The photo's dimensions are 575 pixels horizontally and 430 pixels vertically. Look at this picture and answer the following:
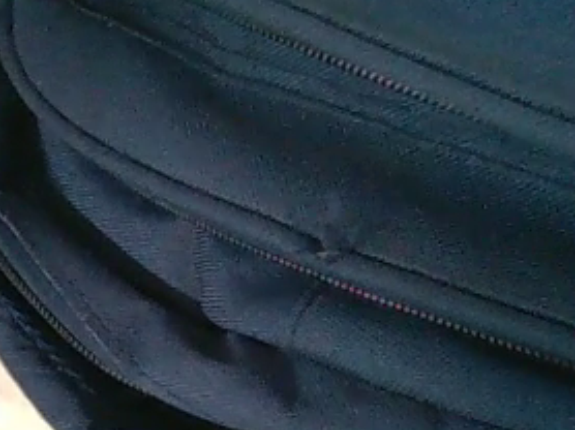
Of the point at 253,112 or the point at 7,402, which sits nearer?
the point at 253,112

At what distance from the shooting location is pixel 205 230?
16.9 cm

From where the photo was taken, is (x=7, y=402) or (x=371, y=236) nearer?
(x=371, y=236)

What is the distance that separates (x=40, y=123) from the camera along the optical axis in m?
0.19

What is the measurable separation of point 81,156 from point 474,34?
8.9 centimetres

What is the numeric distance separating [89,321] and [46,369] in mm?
18

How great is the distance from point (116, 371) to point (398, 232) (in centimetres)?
6.5

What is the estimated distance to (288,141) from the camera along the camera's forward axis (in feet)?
0.54

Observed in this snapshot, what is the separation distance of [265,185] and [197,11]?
0.04 metres

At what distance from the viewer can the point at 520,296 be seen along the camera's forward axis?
14.2 centimetres

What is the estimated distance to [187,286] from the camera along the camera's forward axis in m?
0.17

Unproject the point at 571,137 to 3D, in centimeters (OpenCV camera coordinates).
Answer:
(4.4, -1.2, 13.6)

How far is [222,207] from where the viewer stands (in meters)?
0.16

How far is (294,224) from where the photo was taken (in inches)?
6.08

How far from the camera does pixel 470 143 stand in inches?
6.02

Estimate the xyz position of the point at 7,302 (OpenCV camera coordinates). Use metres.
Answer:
(-0.066, 0.020, 0.186)

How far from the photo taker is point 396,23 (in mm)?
159

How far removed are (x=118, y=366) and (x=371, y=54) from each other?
0.08m

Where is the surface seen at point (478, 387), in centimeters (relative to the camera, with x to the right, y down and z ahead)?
(3.2, 3.0, 14.1)

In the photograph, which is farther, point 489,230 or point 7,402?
point 7,402

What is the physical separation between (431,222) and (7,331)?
10.0cm
